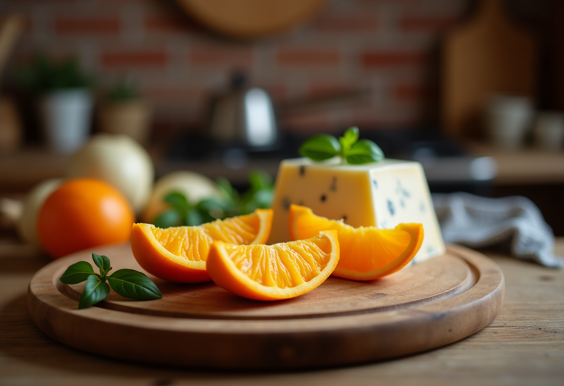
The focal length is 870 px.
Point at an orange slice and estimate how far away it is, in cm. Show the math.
Position in the image: (193, 244)
Endpoints: (136, 259), (271, 224)
Size in the image = sqrt((271 - 136)^2 + (259 - 224)^2) = 139 px
Actual size ≈ 8.7 cm
Distance from the camera = focal length * actual size / size in the image = 870 * 8.7 / 139 = 54.5 cm
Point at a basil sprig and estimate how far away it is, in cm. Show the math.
Position in the image: (218, 205)
Endpoints: (151, 221), (273, 188)
Size in the image = sqrt((273 - 151)^2 + (221 - 188)^2) = 126 px
Actual size ≈ 9.6 cm
Distance from the camera = focal length * actual size / size in the image = 870 * 9.6 / 126 = 66.3 cm
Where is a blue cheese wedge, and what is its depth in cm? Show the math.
Position in the image: (358, 197)
Endpoints: (277, 185), (432, 207)
Size in the image = sqrt((432 - 277)^2 + (207 - 185)^2) = 157 px
Actual size ≈ 11.1 cm
Distance from the camera = focal length * actual size / size in the image = 870 * 11.1 / 157 = 61.5 cm
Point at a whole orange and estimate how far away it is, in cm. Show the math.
Position in the image: (84, 216)
Endpoints: (38, 229), (130, 206)
Size in the image = sqrt((130 - 38)^2 + (229 - 206)^2) = 95 px
Actual size ≈ 6.9 cm
Distance from the camera = focal length * actual size / size in the image = 870 * 6.9 / 95 = 63.2 cm
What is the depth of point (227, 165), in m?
0.949
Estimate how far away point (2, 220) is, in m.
0.752
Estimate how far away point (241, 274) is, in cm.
49.6
